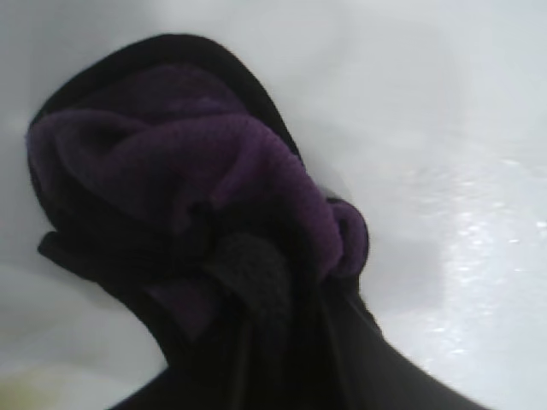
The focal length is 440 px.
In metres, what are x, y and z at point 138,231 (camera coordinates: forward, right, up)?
(0.130, -0.041, -0.011)

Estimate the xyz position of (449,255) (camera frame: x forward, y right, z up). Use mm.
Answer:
(138, 54, -19)

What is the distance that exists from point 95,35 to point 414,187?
0.347ft

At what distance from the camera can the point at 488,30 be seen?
13.1 cm

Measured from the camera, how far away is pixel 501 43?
0.430ft

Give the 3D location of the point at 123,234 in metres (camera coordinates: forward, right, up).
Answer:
(0.130, -0.045, -0.012)

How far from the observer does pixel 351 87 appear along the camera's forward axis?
13.3 cm

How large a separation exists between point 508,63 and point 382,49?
37 mm

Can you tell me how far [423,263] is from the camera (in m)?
0.14

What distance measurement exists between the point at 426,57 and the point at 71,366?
147 millimetres

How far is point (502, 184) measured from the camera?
13.6cm

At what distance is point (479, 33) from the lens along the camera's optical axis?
0.13 metres

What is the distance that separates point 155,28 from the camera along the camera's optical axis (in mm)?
130

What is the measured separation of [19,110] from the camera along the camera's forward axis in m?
0.13

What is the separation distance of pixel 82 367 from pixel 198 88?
9.6 centimetres

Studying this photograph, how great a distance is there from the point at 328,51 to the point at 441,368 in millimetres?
106

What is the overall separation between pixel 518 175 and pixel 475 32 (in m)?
0.04

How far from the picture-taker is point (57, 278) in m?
0.14
